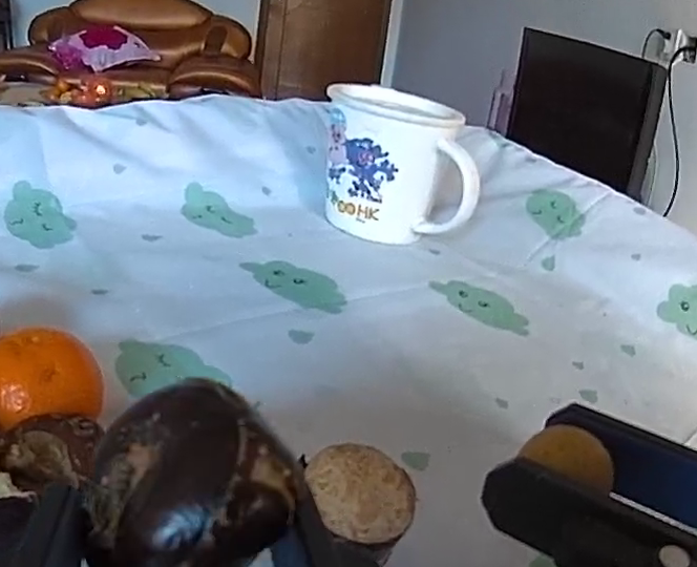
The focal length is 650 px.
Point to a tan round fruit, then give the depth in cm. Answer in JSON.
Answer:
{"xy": [361, 491], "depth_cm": 17.7}

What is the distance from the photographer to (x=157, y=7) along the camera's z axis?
11.457 ft

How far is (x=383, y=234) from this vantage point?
453 millimetres

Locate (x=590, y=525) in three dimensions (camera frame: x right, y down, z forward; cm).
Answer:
(5.4, 4.8, 12.2)

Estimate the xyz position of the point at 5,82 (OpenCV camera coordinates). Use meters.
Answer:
(-1.707, -1.093, 2.873)

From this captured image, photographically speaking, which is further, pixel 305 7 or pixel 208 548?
pixel 305 7

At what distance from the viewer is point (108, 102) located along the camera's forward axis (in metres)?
1.964

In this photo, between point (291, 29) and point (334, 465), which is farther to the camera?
point (291, 29)

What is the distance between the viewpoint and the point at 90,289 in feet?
1.019

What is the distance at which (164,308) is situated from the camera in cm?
30.7

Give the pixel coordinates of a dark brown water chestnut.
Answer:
(188,497)

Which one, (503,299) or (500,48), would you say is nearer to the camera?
(503,299)

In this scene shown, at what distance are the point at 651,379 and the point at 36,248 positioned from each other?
37.3cm

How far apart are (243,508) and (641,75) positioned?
1.565 meters

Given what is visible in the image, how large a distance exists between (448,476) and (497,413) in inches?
2.32

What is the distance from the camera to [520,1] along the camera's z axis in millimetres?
2549

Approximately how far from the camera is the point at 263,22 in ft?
13.328

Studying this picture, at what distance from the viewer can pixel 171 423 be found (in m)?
0.103
